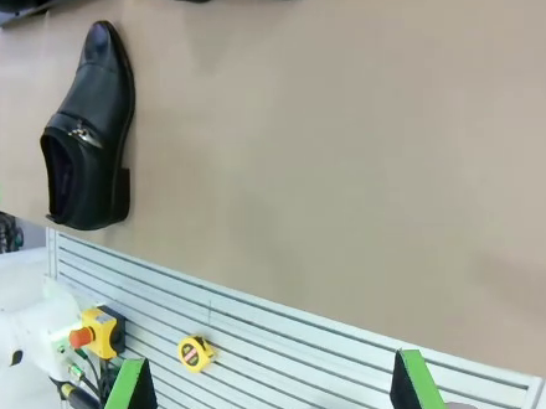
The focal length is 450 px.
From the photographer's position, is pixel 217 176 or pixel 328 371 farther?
pixel 328 371

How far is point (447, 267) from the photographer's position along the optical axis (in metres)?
0.354

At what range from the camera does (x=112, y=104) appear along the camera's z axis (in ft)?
1.730

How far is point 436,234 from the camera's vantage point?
1.174 ft

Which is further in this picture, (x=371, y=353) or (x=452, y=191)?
(x=371, y=353)

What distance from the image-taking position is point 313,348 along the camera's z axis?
596 mm

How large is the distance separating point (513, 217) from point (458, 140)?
0.247 feet

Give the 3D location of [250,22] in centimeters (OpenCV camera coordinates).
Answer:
(-2.3, -18.9, 44.3)

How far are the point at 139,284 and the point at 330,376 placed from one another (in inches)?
15.72

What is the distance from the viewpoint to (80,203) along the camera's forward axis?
50.6 cm

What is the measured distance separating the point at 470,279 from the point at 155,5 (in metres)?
0.471

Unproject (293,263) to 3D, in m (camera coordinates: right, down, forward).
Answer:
(0.020, 0.057, 0.439)

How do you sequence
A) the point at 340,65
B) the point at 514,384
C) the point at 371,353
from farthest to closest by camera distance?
the point at 371,353, the point at 514,384, the point at 340,65

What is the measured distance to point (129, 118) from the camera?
547 millimetres

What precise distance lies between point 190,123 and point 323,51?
0.177 m

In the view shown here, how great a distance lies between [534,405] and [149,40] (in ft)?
2.101

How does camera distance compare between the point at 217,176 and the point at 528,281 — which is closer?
the point at 528,281

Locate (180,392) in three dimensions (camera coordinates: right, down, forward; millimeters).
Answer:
(-168, 341, 762)

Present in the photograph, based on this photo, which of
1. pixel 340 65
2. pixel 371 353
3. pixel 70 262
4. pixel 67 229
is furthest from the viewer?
pixel 70 262

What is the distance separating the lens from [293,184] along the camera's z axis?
43.2 cm

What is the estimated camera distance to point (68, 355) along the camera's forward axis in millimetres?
845

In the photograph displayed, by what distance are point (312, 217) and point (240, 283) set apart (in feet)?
0.379

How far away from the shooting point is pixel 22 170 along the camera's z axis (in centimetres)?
74.6
